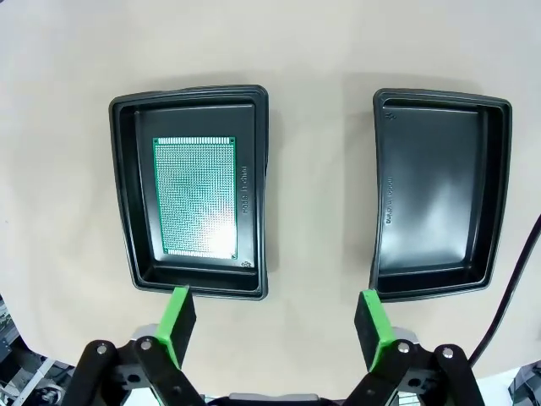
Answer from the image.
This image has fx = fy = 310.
Q: Would you say the point at (x=36, y=361) is behind the point at (x=293, y=161), depth-wise, from the camera's view? Return a boolean.
A: true
Q: What's the camera's distance to the point at (x=450, y=205)? Give it in cm. Number only.
A: 26.0
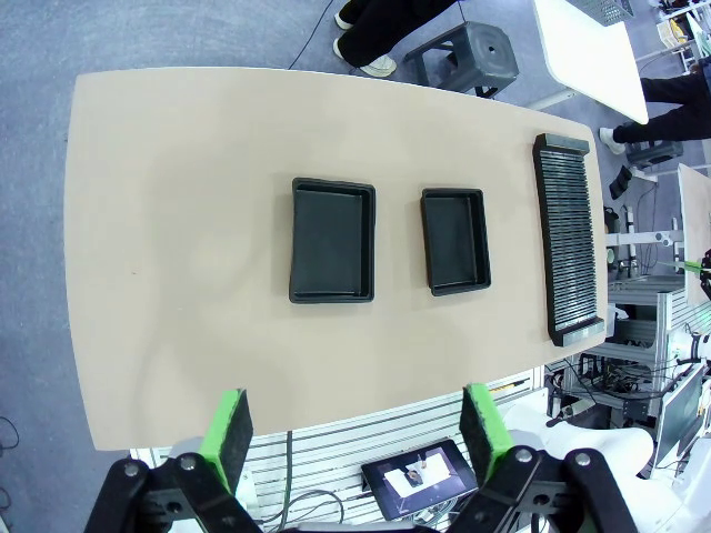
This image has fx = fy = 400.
Q: Would you say the point at (x=493, y=242) is behind the point at (x=27, y=307), depth-wise, from the camera's view? Return a boolean.
A: false
Q: What's the camera's distance to the point at (x=604, y=187)? Give it in cm. Number only.
A: 233.0
